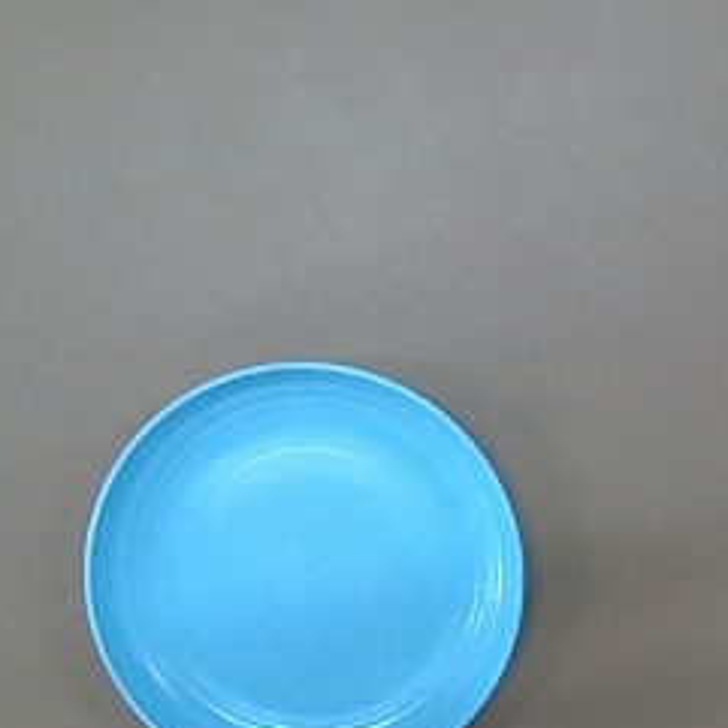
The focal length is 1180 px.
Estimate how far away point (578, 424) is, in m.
0.544
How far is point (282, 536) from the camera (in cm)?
54.2
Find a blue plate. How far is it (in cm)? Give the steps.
Location: (306, 551)
Edges: (89, 576), (521, 576)
Apparent span = 521 - 89 = 432 px
Real span: about 19.5 cm
Distance = focal length * real span / apparent span = 1180 * 19.5 / 432 = 53.3 cm
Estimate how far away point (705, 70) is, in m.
0.523
